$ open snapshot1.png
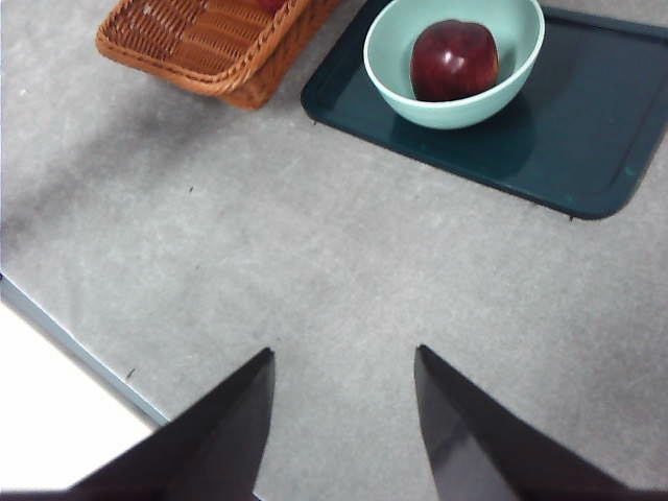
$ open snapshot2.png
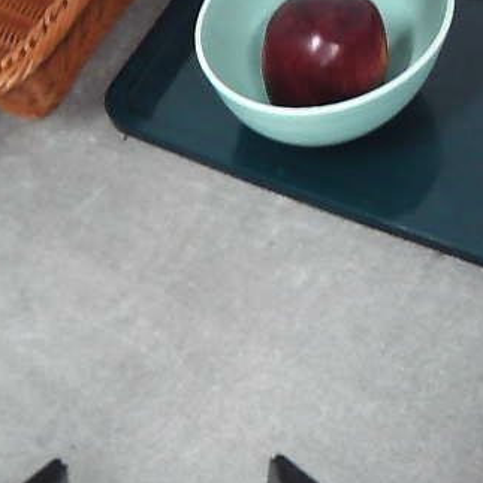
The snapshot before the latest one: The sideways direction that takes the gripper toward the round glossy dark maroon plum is right.
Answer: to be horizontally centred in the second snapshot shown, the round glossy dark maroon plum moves left.
